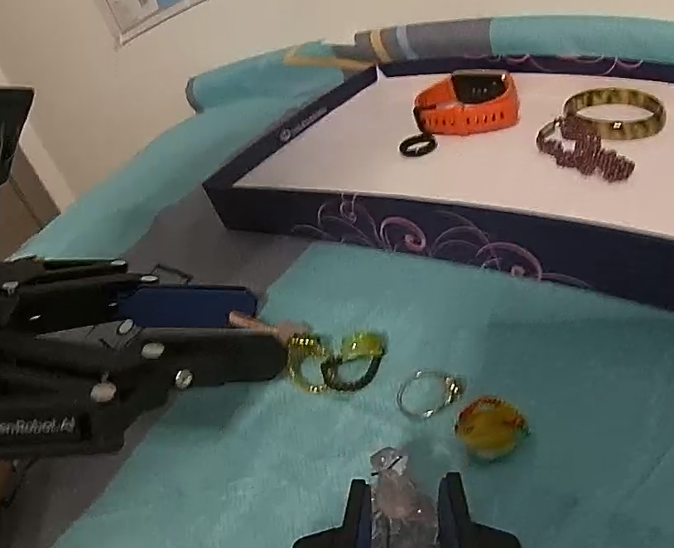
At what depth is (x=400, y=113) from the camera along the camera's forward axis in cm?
35.4

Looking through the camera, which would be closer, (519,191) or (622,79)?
(519,191)

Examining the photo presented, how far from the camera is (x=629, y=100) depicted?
267 mm

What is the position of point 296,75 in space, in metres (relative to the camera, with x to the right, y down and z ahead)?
(-0.049, -0.218, 0.528)

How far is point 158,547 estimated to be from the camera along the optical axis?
0.482 feet

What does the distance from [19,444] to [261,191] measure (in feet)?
0.574

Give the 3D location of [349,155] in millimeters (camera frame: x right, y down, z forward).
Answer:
(7, -77, 322)

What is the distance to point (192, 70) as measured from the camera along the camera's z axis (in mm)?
673

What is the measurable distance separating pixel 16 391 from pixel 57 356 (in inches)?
0.72

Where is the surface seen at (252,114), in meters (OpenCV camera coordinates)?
(-0.093, -0.172, 0.523)

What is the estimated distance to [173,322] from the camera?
0.686 ft

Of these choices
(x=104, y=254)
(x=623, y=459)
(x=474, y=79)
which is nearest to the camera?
(x=623, y=459)

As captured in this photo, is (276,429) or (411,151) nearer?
(276,429)

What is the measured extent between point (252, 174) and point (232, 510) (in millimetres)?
218

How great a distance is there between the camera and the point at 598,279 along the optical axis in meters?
0.160

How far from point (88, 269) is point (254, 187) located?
9.6 centimetres

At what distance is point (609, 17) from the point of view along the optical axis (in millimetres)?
309

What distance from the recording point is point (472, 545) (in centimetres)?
8.2

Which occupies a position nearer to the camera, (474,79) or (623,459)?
(623,459)

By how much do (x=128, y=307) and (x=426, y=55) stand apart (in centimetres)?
34.1

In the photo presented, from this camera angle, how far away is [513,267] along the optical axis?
18.4 centimetres

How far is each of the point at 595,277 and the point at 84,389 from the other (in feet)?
0.545

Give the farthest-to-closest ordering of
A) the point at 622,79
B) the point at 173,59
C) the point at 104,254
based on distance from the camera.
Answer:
the point at 173,59, the point at 104,254, the point at 622,79
